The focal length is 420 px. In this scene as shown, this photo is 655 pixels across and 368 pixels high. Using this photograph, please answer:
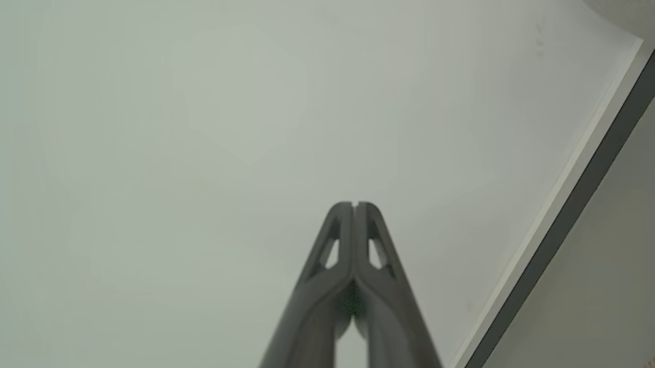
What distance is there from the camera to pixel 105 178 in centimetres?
61.7

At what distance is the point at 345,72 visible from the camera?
543 millimetres

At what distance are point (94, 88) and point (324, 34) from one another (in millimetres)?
303

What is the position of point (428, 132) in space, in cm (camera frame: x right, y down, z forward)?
(14.4, -7.4, 58.9)

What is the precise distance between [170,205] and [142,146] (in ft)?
0.32

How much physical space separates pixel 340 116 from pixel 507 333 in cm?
57.0

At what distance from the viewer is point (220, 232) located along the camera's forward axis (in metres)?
0.67

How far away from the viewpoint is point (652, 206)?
1.747 feet

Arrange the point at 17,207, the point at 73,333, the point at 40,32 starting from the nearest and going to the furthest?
the point at 40,32 → the point at 17,207 → the point at 73,333

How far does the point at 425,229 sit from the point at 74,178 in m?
0.53

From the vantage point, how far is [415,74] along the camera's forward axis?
546 mm

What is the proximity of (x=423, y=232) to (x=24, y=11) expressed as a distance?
24.12 inches

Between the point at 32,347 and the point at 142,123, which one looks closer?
the point at 142,123

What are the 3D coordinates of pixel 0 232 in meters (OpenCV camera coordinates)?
(-0.506, 0.075, 0.660)

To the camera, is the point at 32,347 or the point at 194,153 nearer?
the point at 194,153

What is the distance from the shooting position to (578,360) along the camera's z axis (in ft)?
2.00

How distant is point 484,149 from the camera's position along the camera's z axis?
0.60 meters

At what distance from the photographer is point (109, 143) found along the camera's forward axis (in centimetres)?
58.9

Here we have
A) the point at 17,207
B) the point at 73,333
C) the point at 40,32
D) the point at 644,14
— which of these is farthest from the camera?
the point at 73,333

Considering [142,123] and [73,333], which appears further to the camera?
[73,333]

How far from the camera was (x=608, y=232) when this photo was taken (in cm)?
60.1

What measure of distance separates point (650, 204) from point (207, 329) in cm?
75.7

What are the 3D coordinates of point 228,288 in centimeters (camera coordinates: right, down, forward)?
(-17.3, 18.2, 72.9)
